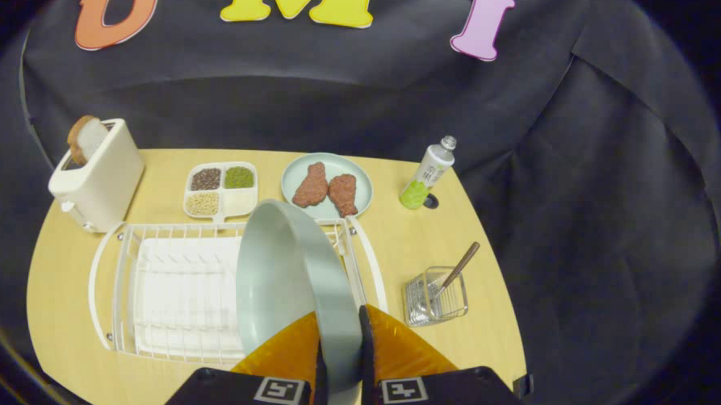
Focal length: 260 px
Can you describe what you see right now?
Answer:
My gripper is holding a pale plate over a white dish rack on a table, with food, a toaster, a bottle and a wire basket around it.
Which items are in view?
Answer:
Toaster with bread, divided dish, plates, meat-like food, bottle, dish rack, wire basket, table, colored letters.
What depth would a depth sensor at the camera report for the point at (x=478, y=196) (m)? Round it. Format: JSON
Answer:
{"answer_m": 1.09}
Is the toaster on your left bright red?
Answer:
No, the toaster is white.
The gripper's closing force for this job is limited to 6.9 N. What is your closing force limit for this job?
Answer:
My closing force limit is 6.9 N.
